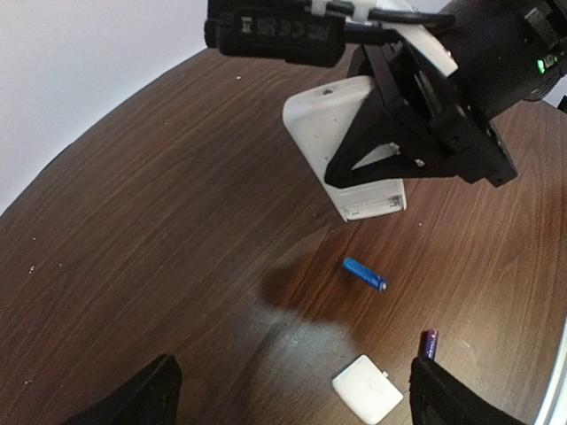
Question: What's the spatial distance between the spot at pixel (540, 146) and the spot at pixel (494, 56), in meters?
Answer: 0.385 meters

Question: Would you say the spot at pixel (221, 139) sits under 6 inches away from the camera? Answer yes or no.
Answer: no

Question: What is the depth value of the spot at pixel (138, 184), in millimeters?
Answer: 330 millimeters

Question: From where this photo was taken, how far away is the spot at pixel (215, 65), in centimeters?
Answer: 47.5 centimeters

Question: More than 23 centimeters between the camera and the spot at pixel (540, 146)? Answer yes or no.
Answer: yes

